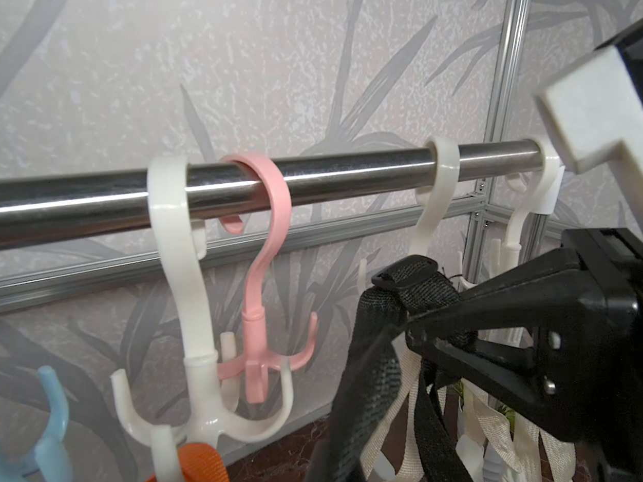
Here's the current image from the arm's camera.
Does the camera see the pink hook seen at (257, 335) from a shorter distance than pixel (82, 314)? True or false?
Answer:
True
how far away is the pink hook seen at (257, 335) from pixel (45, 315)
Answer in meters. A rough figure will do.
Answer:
The vector from pixel (45, 315) to the pink hook seen at (257, 335) has a length of 0.42 m.
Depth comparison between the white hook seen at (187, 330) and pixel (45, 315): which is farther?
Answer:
Checking the white hook seen at (187, 330) against pixel (45, 315), the farther from the camera turns out to be pixel (45, 315).
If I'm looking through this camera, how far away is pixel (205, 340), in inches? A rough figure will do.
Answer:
The distance from the camera to pixel (205, 340) is 6 in.
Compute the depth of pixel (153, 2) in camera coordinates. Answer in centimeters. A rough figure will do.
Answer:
Pixel (153, 2) is at a depth of 43 cm.
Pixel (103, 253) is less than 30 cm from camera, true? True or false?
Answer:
False
